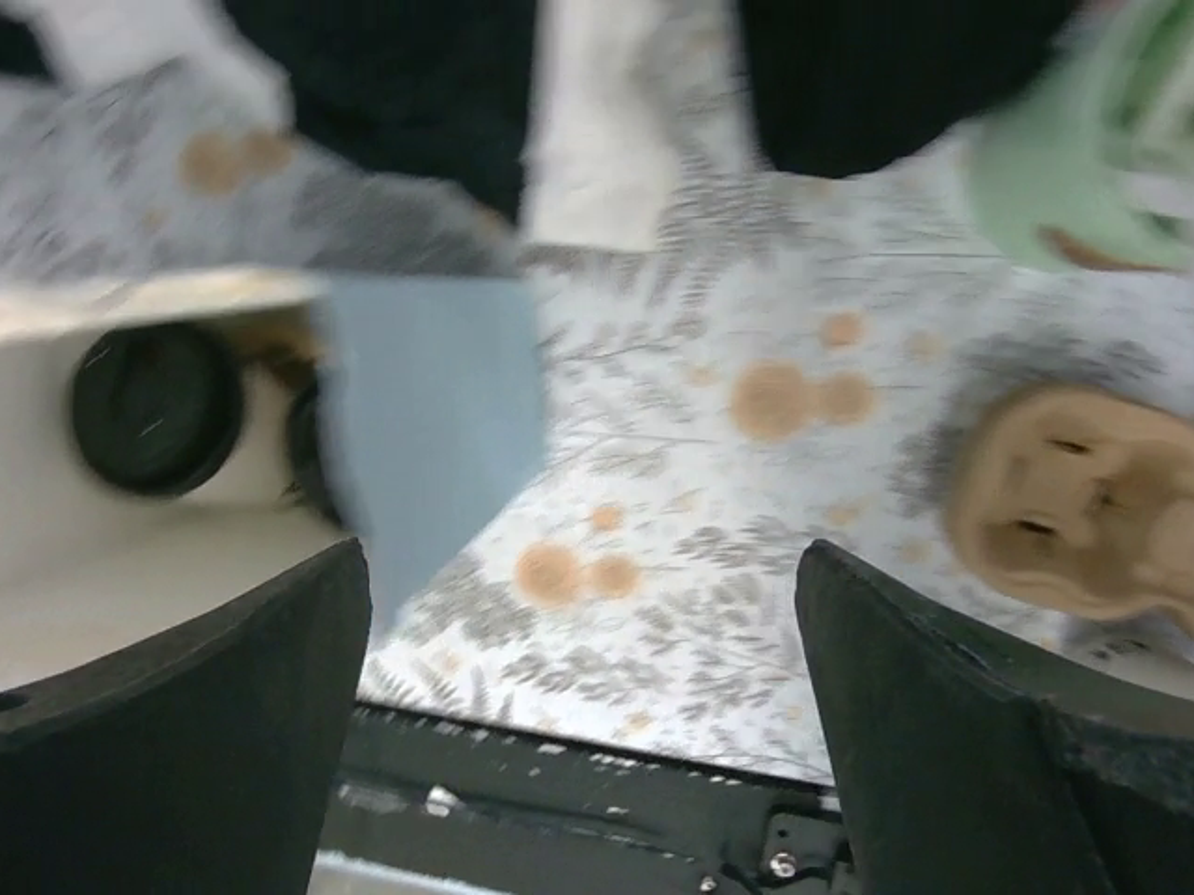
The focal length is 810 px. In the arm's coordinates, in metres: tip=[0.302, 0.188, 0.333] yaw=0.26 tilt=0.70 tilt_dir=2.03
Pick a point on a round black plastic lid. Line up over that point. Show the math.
Round black plastic lid: pixel (157, 381)
Spot straight below the gripper: (684, 381)
Offset right in the picture: about -0.229 m
Offset up in the picture: about 0.013 m
Picture right, in the arm's axes = (cos(yaw), sin(yaw)) = (cos(0.26), sin(0.26)) = (0.966, 0.257)
Picture up, in the arm's axes = (-sin(yaw), cos(yaw)) = (-0.257, 0.966)
Move = offset right * picture right + offset up * picture up = -0.229 * (0.966, 0.257) + 0.013 * (-0.257, 0.966) = (-0.225, -0.046) m
Goal = tip + move = (0.302, 0.188) + (-0.225, -0.046) = (0.077, 0.142) m
Distance to move = sqrt((-0.225)^2 + (-0.046)^2) = 0.230 m
Lined up to begin with (within 0.02 m)? 0.230 >= 0.02, so no
